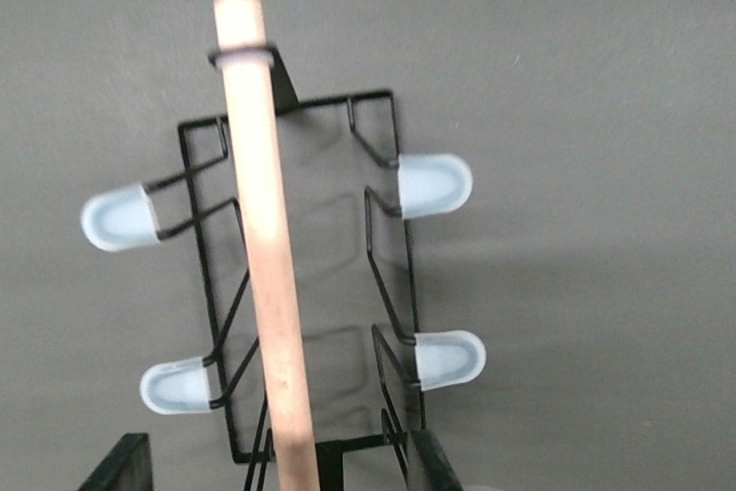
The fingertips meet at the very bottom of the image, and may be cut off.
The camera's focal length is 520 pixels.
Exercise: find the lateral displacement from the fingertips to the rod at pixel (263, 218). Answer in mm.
left: 4
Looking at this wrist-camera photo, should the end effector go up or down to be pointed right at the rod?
up
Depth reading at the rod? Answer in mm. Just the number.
151
